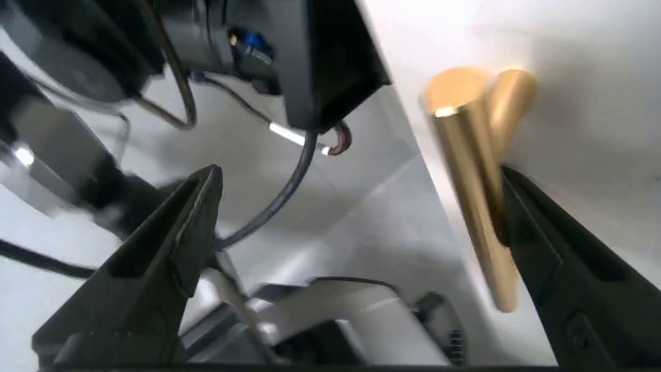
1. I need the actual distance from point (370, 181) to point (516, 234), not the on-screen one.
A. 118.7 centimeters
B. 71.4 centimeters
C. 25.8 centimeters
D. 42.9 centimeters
B
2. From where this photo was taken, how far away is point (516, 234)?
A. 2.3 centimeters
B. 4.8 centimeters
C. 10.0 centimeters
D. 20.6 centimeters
C
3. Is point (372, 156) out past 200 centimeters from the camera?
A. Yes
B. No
B
